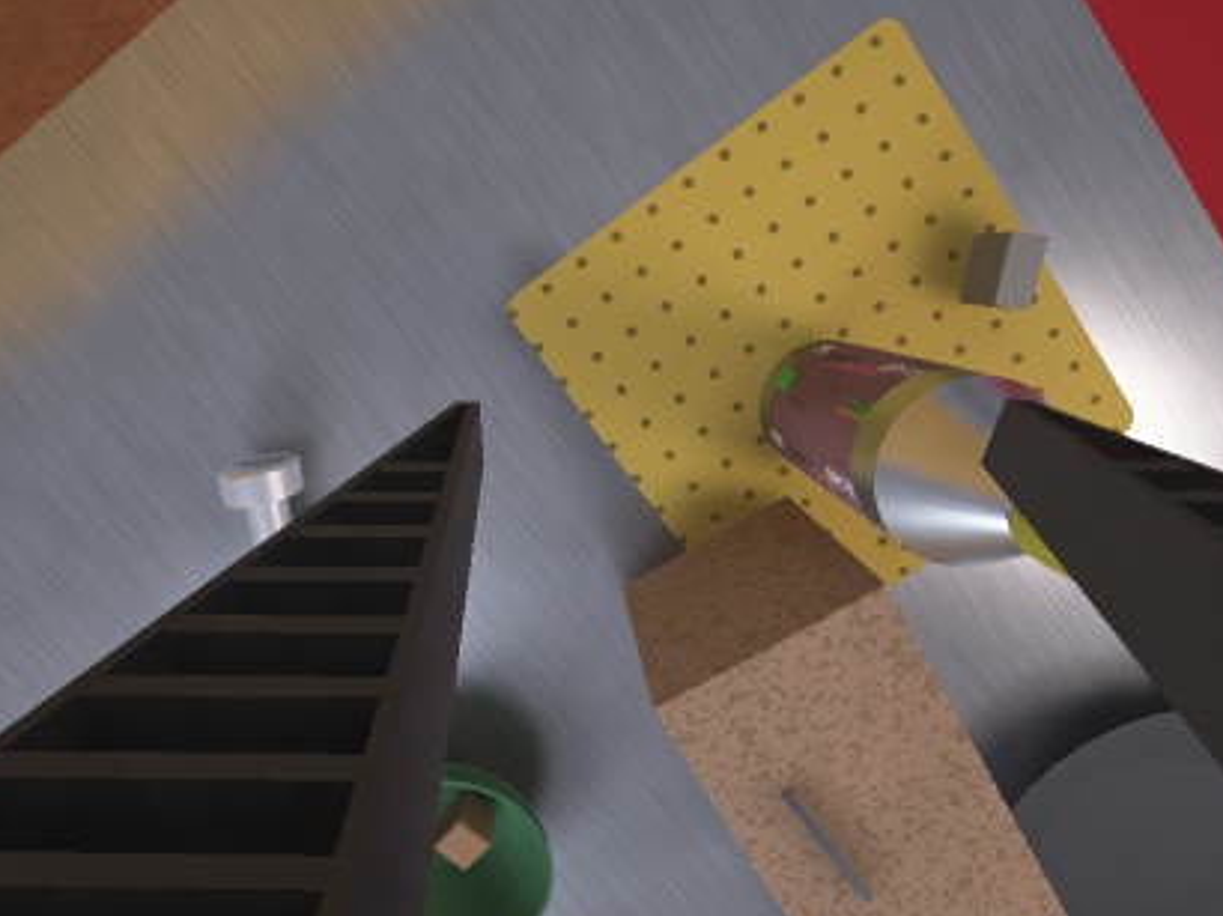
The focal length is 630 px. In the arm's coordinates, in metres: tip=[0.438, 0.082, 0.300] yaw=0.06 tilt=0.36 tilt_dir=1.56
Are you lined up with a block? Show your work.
Block: pixel (1003, 270)
Going straight down, the gripper lands at: (592, 316)
Error right in the picture ≈ 0.191 m
Error up in the picture ≈ 0.023 m
Picture right, in the arm's axes = (cos(yaw), sin(yaw)) = (cos(0.06), sin(0.06)) = (0.998, 0.060)
Picture up, in the arm's axes = (-sin(yaw), cos(yaw)) = (-0.060, 0.998)
Move = error right × picture right + error up × picture up = 0.191 × (0.998, 0.060) + 0.023 × (-0.060, 0.998) = (0.189, 0.034) m
Goal = tip + move = (0.438, 0.082) + (0.189, 0.034) = (0.627, 0.116) m
Length of the move = √(0.189² + 0.034²) = 0.192 m
Lined up (within 0.02 m)? 0.192 ≥ 0.02, so no
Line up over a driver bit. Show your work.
Driver bit: pixel (827, 842)
Going straight down, the gripper lands at: (592, 316)
Error right in the picture ≈ 0.088 m
Error up in the picture ≈ -0.206 m
Picture right, in the arm's axes = (cos(yaw), sin(yaw)) = (cos(0.06), sin(0.06)) = (0.998, 0.060)
Picture up, in the arm's axes = (-sin(yaw), cos(yaw)) = (-0.060, 0.998)
Move = error right × picture right + error up × picture up = 0.088 × (0.998, 0.060) + (-0.206) × (-0.060, 0.998) = (0.100, -0.200) m
Goal = tip + move = (0.438, 0.082) + (0.100, -0.200) = (0.538, -0.118) m
Length of the move = √(0.100² + (-0.200)²) = 0.224 m
Lined up before the move (within 0.02 m)? 0.224 ≥ 0.02, so no
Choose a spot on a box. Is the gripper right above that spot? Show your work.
Box: pixel (833, 729)
Going straight down, the gripper lands at: (592, 316)
Error right in the picture ≈ 0.090 m
Error up in the picture ≈ -0.159 m
Picture right, in the arm's axes = (cos(yaw), sin(yaw)) = (cos(0.06), sin(0.06)) = (0.998, 0.060)
Picture up, in the arm's axes = (-sin(yaw), cos(yaw)) = (-0.060, 0.998)
Move = error right × picture right + error up × picture up = 0.090 × (0.998, 0.060) + (-0.159) × (-0.060, 0.998) = (0.099, -0.153) m
Goal = tip + move = (0.438, 0.082) + (0.099, -0.153) = (0.537, -0.071) m
Length of the move = √(0.099² + (-0.153)²) = 0.182 m
Lined up (within 0.02 m)? 0.182 ≥ 0.02, so no
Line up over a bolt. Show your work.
Bolt: pixel (263, 490)
Going straight down, the gripper lands at: (592, 316)
Error right in the picture ≈ -0.160 m
Error up in the picture ≈ -0.080 m
Picture right, in the arm's axes = (cos(yaw), sin(yaw)) = (cos(0.06), sin(0.06)) = (0.998, 0.060)
Picture up, in the arm's axes = (-sin(yaw), cos(yaw)) = (-0.060, 0.998)
Move = error right × picture right + error up × picture up = -0.160 × (0.998, 0.060) + (-0.080) × (-0.060, 0.998) = (-0.155, -0.089) m
Goal = tip + move = (0.438, 0.082) + (-0.155, -0.089) = (0.283, -0.007) m
Length of the move = √((-0.155)² + (-0.089)²) = 0.179 m
Lined up before the move (within 0.02 m)? 0.179 ≥ 0.02, so no
